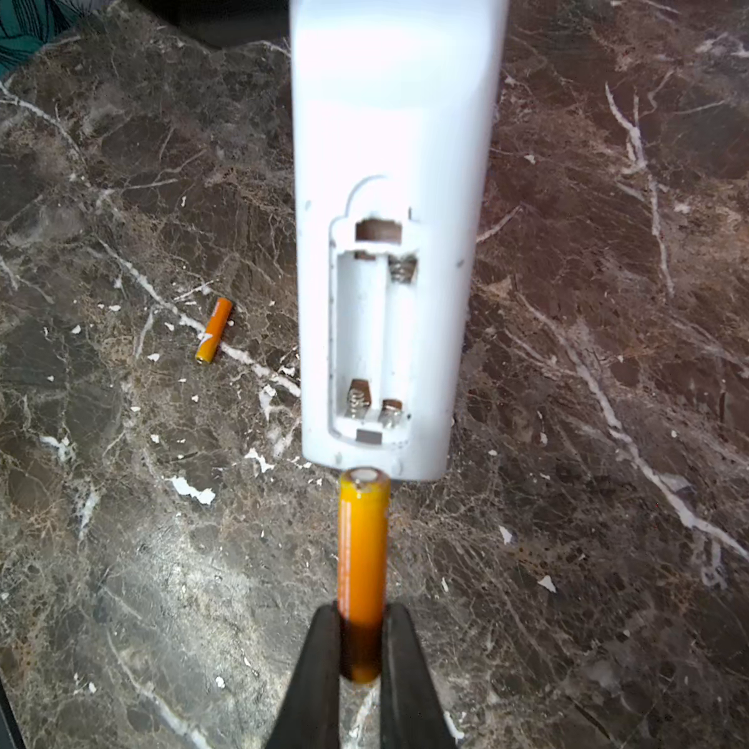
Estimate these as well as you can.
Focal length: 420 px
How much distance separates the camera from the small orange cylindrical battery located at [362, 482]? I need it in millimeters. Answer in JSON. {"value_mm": 80}
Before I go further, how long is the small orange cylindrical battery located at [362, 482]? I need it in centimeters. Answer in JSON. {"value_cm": 4.1}
